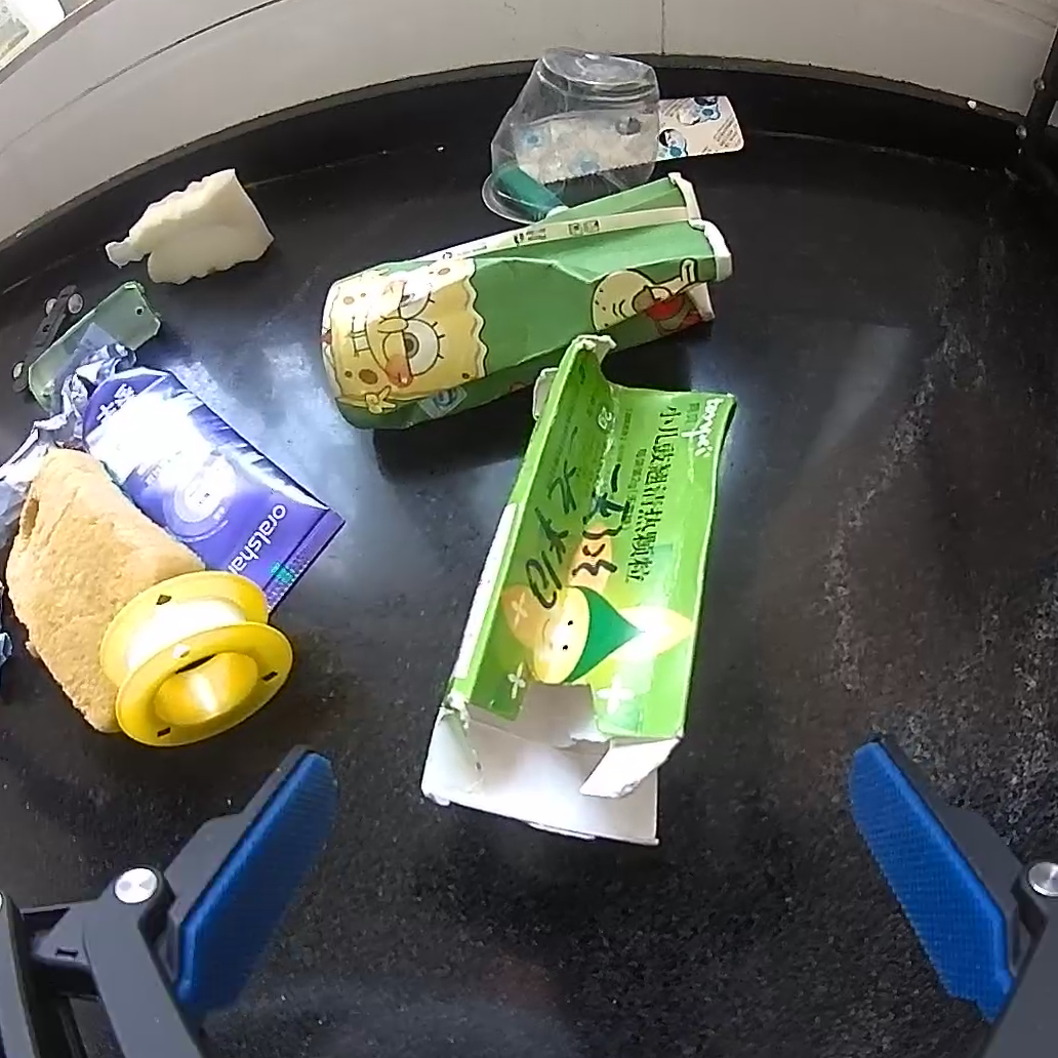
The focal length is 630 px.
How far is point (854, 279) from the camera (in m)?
0.222
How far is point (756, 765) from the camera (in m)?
0.159
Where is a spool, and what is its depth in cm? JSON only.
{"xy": [194, 655], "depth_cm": 13.3}
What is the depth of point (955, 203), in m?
0.245
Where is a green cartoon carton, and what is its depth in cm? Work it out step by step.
Pixel: (565, 706)
Endpoints: (486, 562), (697, 613)
Size in pixels = √((697 - 486)² + (613 - 562)²) = 217 px
Physical size ≈ 4.7 cm
Distance from the camera = focal length · physical size / size in pixels = 630 · 4.7 / 217 = 13.6 cm
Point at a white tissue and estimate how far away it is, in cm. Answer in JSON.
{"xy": [200, 230], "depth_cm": 22.4}
